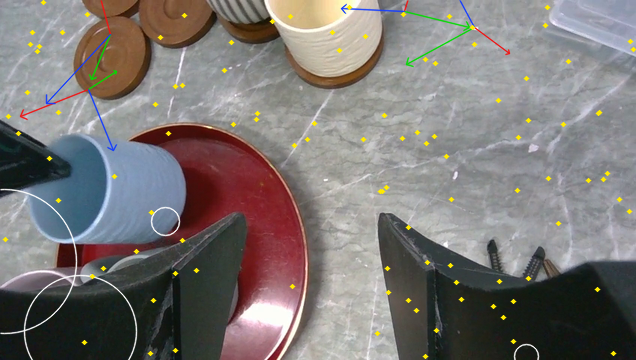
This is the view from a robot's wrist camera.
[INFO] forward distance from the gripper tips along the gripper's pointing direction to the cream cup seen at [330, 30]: 7.2 in
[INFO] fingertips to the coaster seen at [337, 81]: 9.0 in
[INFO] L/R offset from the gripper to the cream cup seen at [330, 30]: 0.4 in to the right
